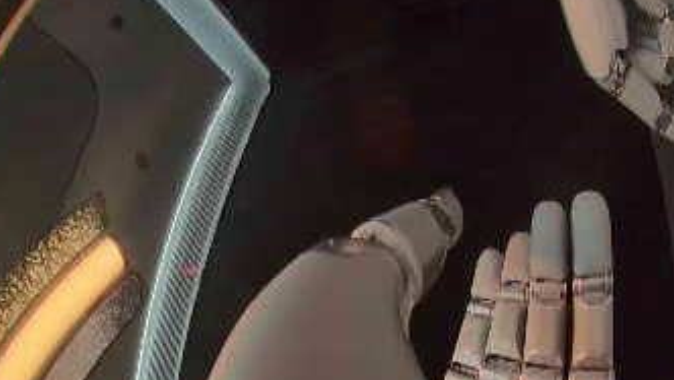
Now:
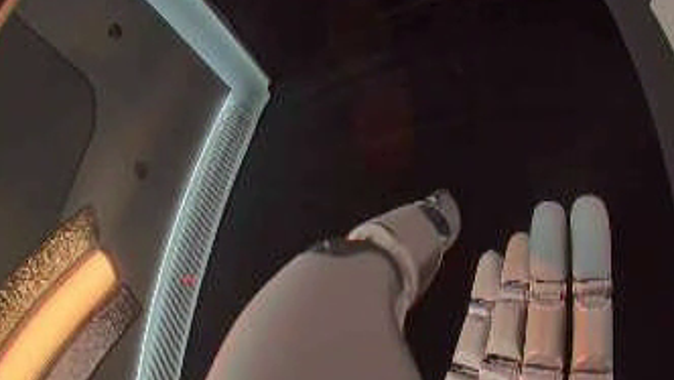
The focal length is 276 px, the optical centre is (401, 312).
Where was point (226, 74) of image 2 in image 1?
[226, 65]
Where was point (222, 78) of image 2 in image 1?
[223, 69]
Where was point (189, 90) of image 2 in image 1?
[190, 81]
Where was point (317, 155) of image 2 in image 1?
[319, 149]
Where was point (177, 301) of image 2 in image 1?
[178, 296]
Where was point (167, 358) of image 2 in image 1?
[168, 352]
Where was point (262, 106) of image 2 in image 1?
[263, 99]
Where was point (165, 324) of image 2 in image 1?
[166, 318]
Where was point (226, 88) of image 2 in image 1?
[226, 80]
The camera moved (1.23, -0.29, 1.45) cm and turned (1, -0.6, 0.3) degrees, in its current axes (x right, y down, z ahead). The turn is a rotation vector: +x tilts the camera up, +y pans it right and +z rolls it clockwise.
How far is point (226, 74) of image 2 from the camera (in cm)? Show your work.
Match in image 1: (226, 65)
Lens distortion: too large to triangulate
Estimated depth ≈ 124.2 cm
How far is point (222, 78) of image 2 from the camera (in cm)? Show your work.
Match in image 1: (223, 69)
Lens distortion: too large to triangulate
Estimated depth ≈ 123.1 cm
